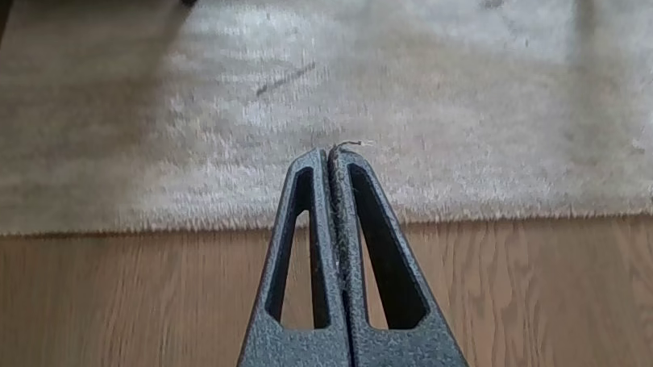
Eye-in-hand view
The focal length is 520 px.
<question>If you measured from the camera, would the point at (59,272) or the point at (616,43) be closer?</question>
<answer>the point at (59,272)</answer>
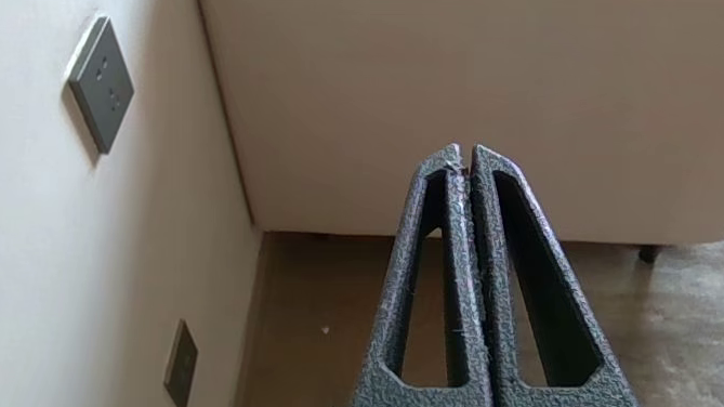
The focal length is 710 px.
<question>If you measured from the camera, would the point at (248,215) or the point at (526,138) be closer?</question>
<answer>the point at (526,138)</answer>
